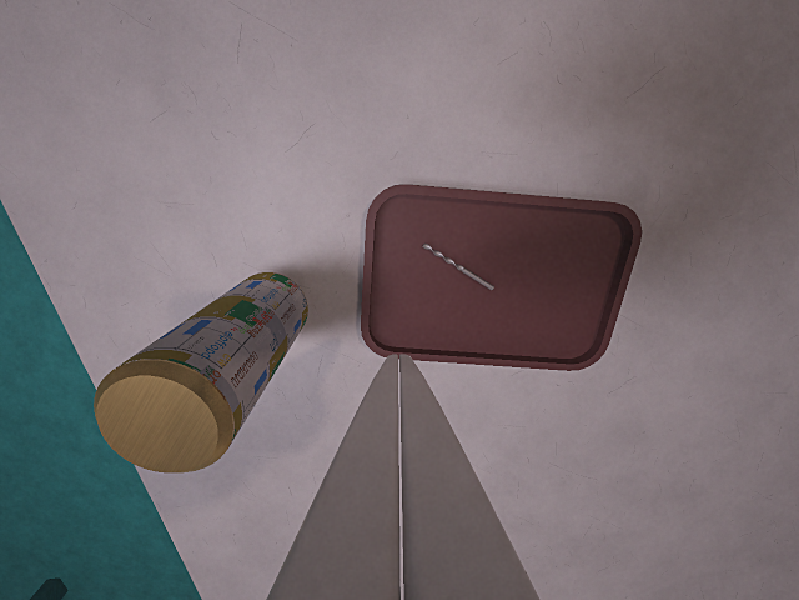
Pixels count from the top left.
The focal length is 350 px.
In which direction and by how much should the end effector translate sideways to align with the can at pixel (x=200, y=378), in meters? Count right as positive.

-0.074

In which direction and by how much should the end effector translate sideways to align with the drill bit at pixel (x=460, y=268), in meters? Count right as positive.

+0.044

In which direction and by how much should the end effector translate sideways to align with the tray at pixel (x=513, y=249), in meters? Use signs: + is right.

+0.081

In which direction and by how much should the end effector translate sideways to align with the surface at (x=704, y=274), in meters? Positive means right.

+0.224

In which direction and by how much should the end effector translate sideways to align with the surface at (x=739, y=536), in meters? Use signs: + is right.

+0.337

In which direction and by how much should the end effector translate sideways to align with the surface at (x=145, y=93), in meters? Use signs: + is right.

-0.154

